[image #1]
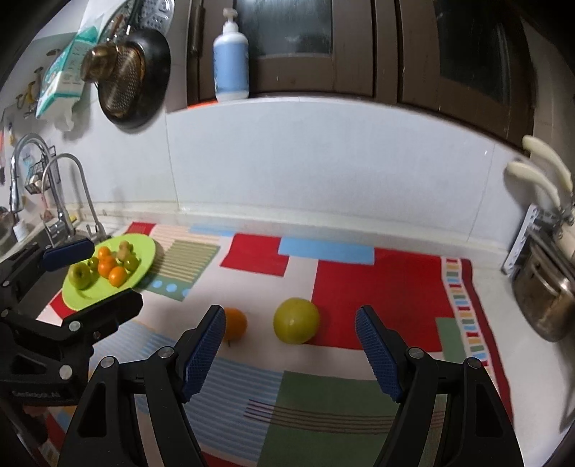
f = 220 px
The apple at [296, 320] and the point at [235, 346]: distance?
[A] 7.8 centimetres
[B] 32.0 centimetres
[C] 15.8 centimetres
[A]

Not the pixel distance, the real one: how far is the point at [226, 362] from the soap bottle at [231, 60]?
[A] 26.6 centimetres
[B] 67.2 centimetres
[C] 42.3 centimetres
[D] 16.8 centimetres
[C]

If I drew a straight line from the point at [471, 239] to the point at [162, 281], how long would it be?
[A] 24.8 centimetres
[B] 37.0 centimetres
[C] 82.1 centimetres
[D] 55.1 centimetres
[D]

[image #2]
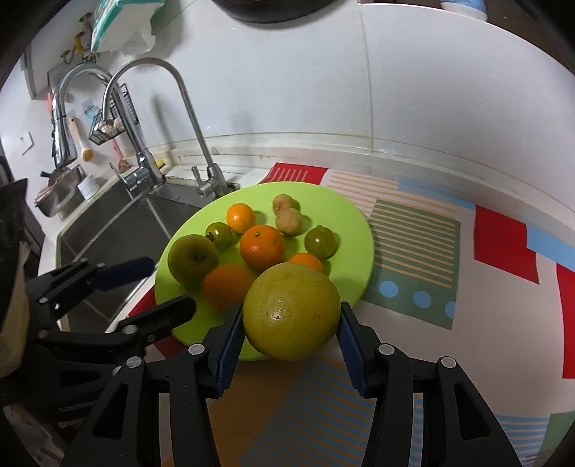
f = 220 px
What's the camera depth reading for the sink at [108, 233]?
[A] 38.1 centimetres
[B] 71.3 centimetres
[A]

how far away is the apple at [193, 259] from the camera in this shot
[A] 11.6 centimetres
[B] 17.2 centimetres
[B]

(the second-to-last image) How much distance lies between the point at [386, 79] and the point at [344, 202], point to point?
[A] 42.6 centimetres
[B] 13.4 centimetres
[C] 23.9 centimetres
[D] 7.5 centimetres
[C]

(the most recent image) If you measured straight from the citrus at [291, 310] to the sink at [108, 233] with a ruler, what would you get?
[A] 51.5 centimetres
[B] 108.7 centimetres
[A]

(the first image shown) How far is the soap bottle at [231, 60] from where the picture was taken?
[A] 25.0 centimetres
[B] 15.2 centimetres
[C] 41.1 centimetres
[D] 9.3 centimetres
[A]

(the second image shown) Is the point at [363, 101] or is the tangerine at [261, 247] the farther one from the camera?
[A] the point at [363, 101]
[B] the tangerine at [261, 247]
[A]

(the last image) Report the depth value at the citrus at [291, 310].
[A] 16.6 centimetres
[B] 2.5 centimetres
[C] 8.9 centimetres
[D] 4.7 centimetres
[C]

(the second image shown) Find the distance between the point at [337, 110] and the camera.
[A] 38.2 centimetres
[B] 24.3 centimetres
[B]

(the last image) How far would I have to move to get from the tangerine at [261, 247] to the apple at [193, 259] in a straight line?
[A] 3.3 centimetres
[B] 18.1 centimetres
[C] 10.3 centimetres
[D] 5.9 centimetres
[D]

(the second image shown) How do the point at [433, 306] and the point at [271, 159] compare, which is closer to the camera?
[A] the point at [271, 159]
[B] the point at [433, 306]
[B]

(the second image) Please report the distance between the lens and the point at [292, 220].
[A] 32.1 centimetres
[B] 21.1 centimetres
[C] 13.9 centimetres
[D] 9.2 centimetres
[B]

